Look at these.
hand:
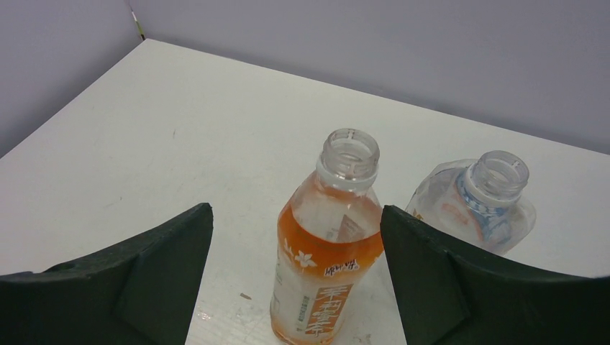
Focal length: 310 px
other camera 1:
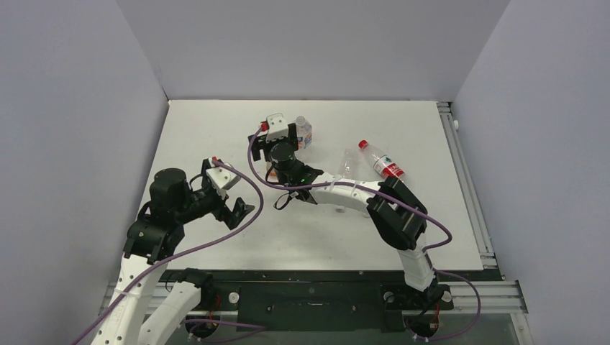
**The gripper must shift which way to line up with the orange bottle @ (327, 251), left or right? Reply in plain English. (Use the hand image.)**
Right.

